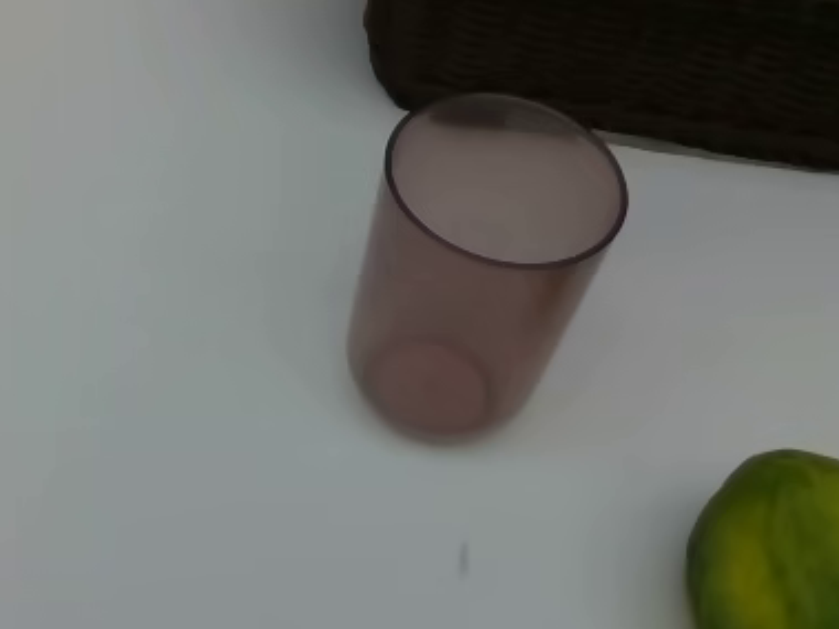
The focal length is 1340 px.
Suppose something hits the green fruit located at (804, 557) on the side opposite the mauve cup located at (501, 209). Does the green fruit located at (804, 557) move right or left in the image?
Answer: left
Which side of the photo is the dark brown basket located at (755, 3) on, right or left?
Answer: right
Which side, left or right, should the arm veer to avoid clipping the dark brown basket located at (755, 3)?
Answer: left
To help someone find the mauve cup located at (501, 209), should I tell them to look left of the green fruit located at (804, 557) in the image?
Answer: yes
